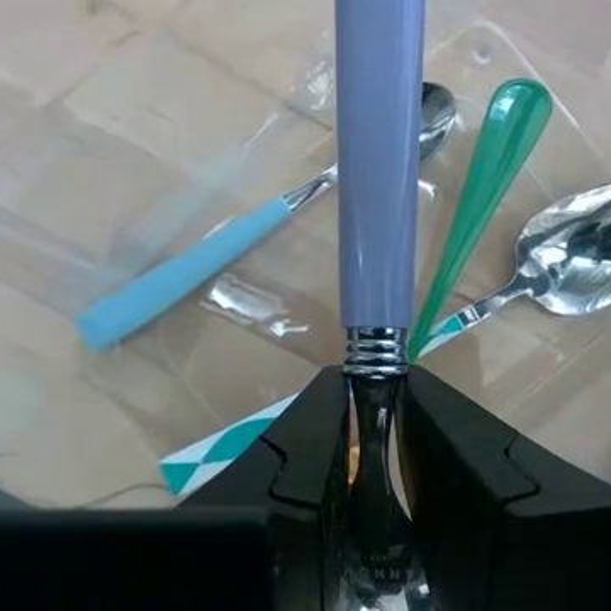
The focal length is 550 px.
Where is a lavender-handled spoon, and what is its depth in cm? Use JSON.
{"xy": [381, 153], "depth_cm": 9.6}
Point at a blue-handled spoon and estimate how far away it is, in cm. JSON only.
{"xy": [206, 255], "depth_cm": 21.9}
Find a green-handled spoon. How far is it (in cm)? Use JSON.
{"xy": [494, 162], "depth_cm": 21.2}
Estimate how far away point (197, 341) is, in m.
0.222
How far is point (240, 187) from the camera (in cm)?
22.9
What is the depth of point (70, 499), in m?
0.227
